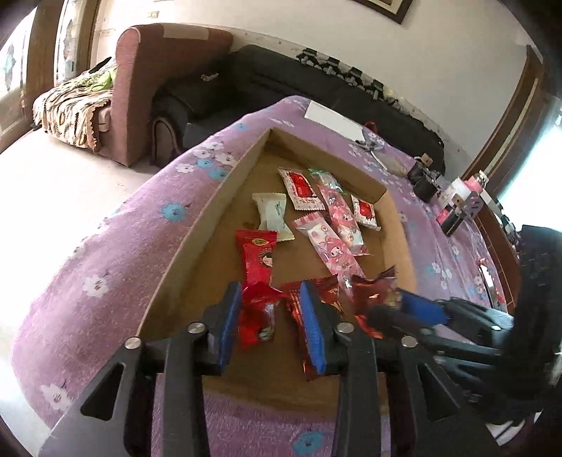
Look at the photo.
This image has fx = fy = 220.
Question: distance from camera to the bright red packet located at <257, 316> (inches)?
Answer: 5.3 inches.

Question: distance from camera to point <270, 44> (inches)?
Answer: 48.2 inches.

Question: distance from camera to point <308, 121> (inches)?
Answer: 18.6 inches.

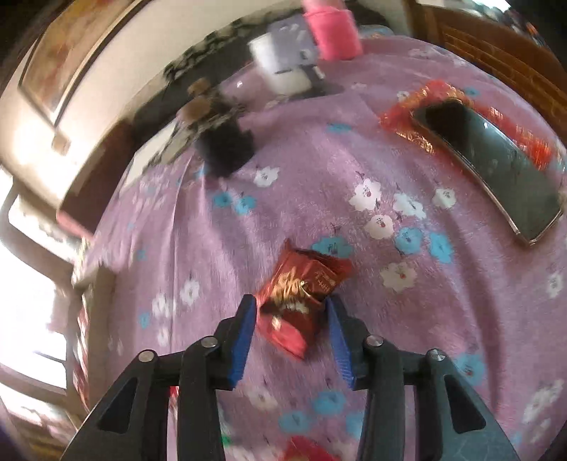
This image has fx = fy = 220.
Question: distance from camera to the crinkled dark-red packet located at <301, 293> (inches)?
Answer: 4.5 inches.

Question: distance from camera to point <293, 121> (inches)?
Answer: 8.6 inches.

Question: distance from camera to point <316, 200> (inches)?
Answer: 6.4 inches.

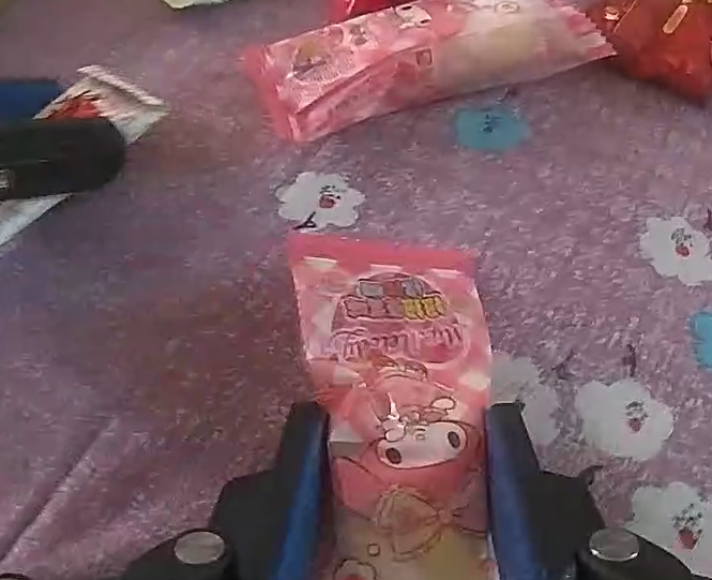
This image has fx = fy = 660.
Question: distance from camera to point <111, 241> (inches)?
Answer: 6.4 inches.

Question: distance from camera to the pink cartoon snack packet located at <399, 436> (inches)?
Answer: 4.5 inches.

Question: distance from camera to point <8, 204> (inches)?
Answer: 5.9 inches.

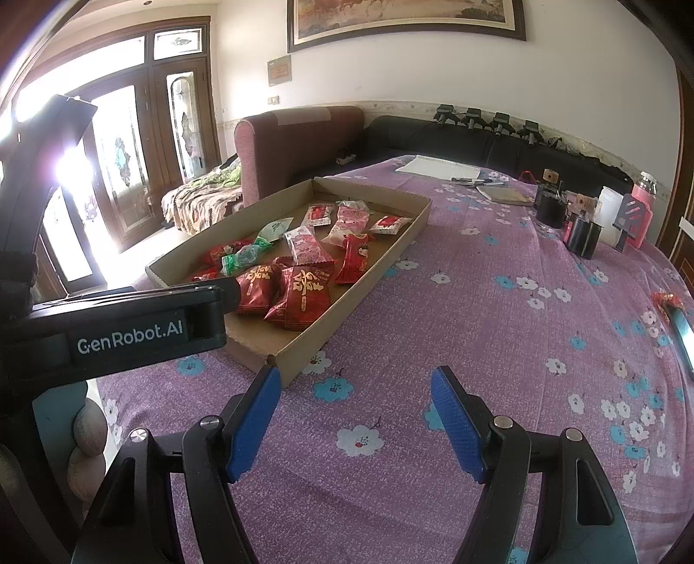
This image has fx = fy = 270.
Question: distance from camera to the shallow cardboard tray located at <347, 300> (inches)?
Answer: 7.5 inches.

Question: distance from camera to point <155, 239> (inches)?
Answer: 84.5 inches.

Question: distance from camera to point <489, 404> (inches)?
Answer: 5.9 inches.

